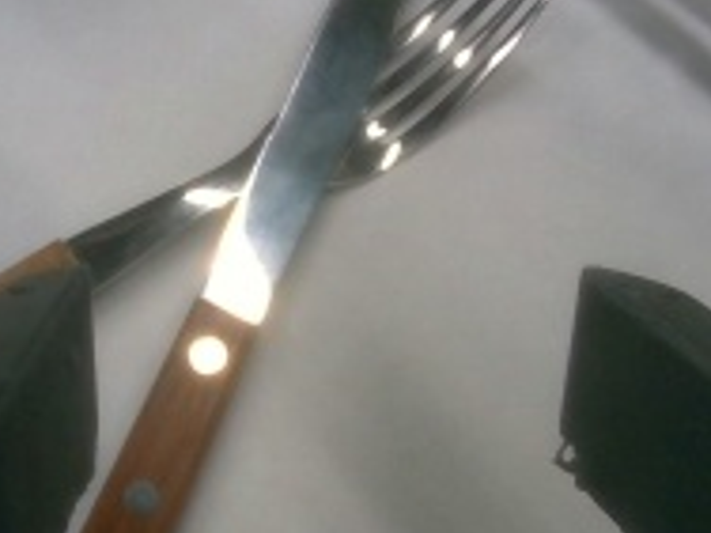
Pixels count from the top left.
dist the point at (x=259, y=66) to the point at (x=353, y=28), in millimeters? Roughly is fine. 23 millimetres.
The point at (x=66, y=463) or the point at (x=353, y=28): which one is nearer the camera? The point at (x=66, y=463).
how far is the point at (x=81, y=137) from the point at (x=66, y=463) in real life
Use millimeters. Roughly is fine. 106 millimetres.
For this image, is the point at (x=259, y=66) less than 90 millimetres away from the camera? Nope.
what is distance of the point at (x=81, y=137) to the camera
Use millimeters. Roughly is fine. 174 millimetres.
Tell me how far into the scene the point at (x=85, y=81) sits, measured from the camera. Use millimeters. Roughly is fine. 179 millimetres.
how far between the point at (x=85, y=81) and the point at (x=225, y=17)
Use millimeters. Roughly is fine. 35 millimetres.
